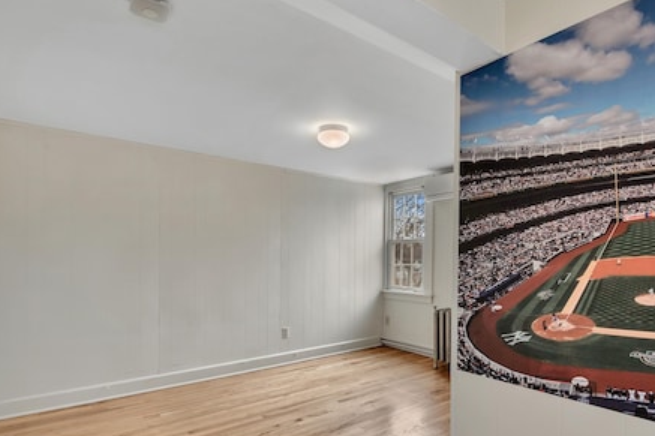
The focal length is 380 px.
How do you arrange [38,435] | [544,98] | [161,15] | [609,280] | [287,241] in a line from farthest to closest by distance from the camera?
[287,241] > [38,435] > [161,15] > [544,98] > [609,280]

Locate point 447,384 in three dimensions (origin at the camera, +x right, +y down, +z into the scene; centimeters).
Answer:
(128, 177, 383)

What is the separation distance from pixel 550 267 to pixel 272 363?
3.75 m

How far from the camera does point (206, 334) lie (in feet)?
13.4

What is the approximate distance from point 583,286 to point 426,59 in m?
1.51

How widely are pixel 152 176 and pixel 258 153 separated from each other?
1056mm

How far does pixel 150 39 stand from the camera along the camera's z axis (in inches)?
84.0

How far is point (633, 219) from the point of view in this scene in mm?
1209

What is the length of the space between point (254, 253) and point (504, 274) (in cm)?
335

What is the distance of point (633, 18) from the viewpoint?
1252 millimetres

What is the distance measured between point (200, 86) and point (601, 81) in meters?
2.24

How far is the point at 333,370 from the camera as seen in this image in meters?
4.31

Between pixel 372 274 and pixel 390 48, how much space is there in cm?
385

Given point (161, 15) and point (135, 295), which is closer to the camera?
point (161, 15)

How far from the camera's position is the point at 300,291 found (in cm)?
482

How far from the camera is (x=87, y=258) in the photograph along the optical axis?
3.56 m

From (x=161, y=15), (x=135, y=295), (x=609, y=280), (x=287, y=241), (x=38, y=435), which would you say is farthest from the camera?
(x=287, y=241)

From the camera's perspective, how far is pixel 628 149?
1235 millimetres

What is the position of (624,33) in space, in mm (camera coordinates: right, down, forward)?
(981, -599, 1272)

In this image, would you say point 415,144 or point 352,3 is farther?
point 415,144

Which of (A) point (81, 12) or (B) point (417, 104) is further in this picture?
(B) point (417, 104)

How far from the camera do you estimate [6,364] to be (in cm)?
316

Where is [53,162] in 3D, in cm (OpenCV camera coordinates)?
(-233, -45, 353)
